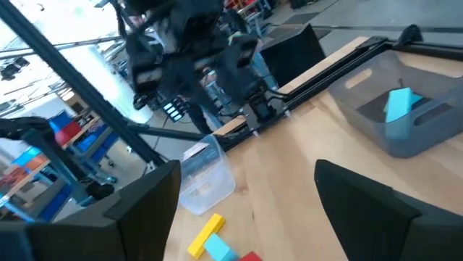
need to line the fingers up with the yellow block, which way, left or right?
Left.
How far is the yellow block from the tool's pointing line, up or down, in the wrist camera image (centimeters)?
28.5 centimetres down.
